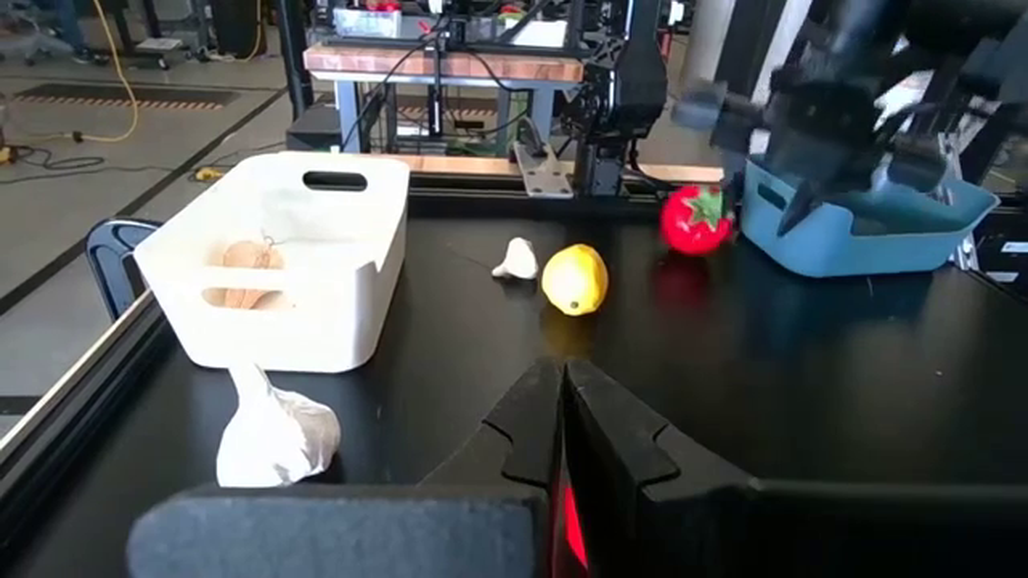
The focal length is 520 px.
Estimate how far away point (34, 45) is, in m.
4.33
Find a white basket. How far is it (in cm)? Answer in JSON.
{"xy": [338, 230], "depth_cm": 47.8}
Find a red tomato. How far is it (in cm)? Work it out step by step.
Location: (694, 223)
Endpoints: (683, 186), (703, 253)
Size in pixels = √((703 − 683)² + (253 − 186)²) = 70 px
True size ≈ 6.6 cm
Depth = focal length × true size ÷ size in pixels = 520 × 6.6 ÷ 70 = 49.0 cm
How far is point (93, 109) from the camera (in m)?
3.60
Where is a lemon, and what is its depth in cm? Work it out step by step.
Location: (575, 270)
Endpoints: (561, 252), (591, 312)
Size in pixels = √((591 − 561)² + (312 − 252)²) = 67 px
True size ≈ 5.2 cm
Depth = focal length × true size ÷ size in pixels = 520 × 5.2 ÷ 67 = 40.4 cm
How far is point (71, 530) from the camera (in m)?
0.24
